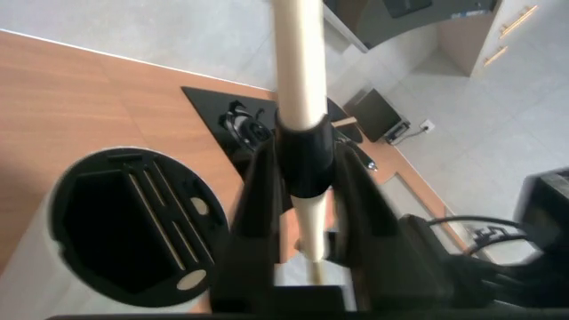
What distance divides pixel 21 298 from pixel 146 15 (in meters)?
0.639

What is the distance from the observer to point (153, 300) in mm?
183

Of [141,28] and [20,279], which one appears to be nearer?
[20,279]

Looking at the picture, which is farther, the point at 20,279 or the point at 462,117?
the point at 462,117

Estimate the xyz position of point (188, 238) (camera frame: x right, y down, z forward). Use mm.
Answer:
(-75, 61, 232)

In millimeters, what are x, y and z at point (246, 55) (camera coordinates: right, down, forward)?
(-120, -360, 969)

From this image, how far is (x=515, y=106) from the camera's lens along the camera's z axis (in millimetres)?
1722

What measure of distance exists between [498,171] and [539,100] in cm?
45.0

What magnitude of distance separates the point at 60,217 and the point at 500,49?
7.997ft

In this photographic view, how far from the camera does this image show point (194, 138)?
2.162 feet

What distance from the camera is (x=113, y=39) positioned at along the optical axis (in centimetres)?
62.7

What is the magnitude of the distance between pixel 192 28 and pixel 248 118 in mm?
279

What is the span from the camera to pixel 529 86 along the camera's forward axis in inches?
66.16

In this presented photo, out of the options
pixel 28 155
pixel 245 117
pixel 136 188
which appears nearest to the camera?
pixel 136 188

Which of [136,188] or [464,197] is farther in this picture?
[464,197]

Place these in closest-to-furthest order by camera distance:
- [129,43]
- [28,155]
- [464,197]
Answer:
[28,155] → [129,43] → [464,197]

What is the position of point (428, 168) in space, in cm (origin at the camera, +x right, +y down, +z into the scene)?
(100.7, 4.1, 196.7)

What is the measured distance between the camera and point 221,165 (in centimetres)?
66.9

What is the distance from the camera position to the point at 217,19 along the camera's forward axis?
2.560ft

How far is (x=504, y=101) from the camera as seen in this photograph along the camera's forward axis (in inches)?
71.65

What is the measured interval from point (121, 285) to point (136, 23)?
2.148 feet

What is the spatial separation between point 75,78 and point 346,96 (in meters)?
1.440

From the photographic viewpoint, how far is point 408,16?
41.45 inches
